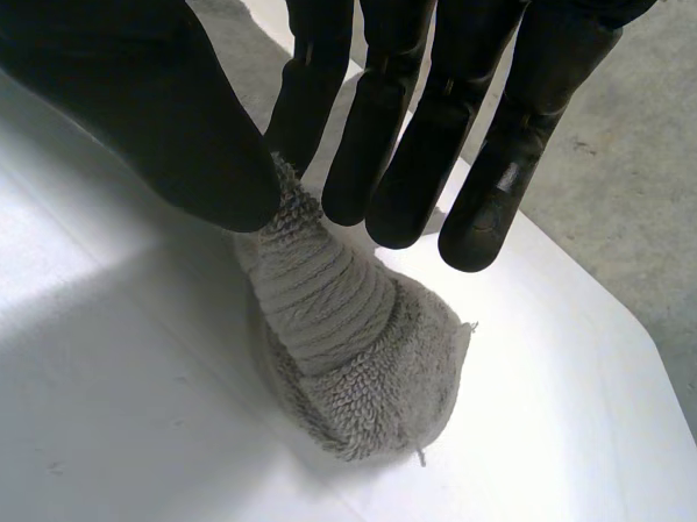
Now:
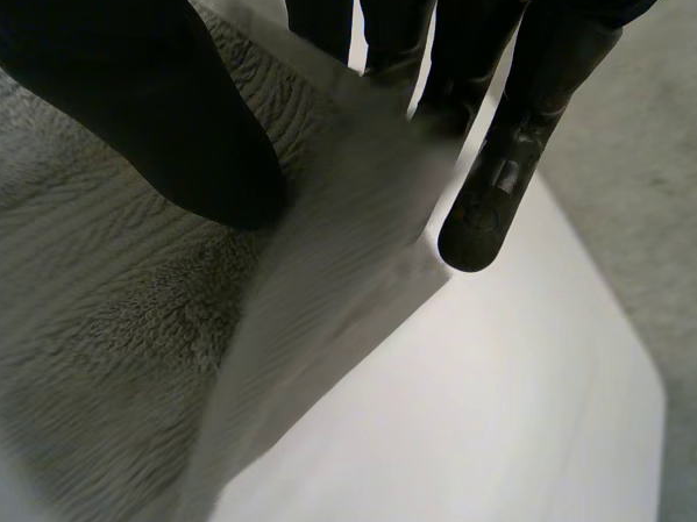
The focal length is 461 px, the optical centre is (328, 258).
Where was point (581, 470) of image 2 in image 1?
[626, 429]
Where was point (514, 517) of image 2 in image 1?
[597, 498]
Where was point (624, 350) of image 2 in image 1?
[605, 306]
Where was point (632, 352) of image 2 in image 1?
[612, 307]
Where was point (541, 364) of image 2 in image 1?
[551, 336]
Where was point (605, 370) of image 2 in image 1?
[601, 328]
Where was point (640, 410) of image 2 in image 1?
[642, 358]
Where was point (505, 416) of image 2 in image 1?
[545, 396]
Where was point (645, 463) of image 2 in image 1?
[668, 406]
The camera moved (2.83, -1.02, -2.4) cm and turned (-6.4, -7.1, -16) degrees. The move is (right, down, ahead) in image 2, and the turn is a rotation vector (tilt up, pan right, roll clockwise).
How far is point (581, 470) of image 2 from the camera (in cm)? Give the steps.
Same point in image 1: (626, 429)
Lens distortion: small
Without the rotation = (626, 429) rotated by (6.4, 7.1, 16) degrees = (641, 470)
Parallax in x = 641 − 581 = 60 px
Pixels from centre = 641 − 328 = 313 px
Depth = (focal length × move right − pixels from centre × move ahead) / parallax = (461 × 2.83 − 313 × (-2.4)) / 60 = (1304.63 − (-751.2)) / 60 = 2055.83 / 60 = 34.3 cm
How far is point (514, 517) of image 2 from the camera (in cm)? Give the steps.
Same point in image 1: (597, 498)
Lens distortion: small
Without the rotation = (597, 498) rotated by (6.4, 7.1, 16) degrees = (586, 523)
Parallax in x = 586 − 514 = 72 px
Pixels from centre = 586 − 328 = 258 px
Depth = (focal length × move right − pixels from centre × move ahead) / parallax = (461 × 2.83 − 258 × (-2.4)) / 72 = (1304.63 − (-619.2)) / 72 = 1923.83 / 72 = 26.7 cm
